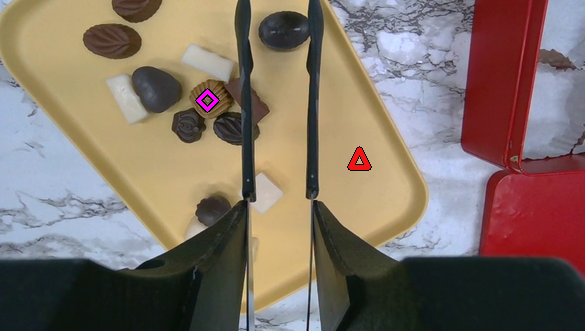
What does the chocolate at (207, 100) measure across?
Around 27 mm.

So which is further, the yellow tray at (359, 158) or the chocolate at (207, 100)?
The yellow tray.

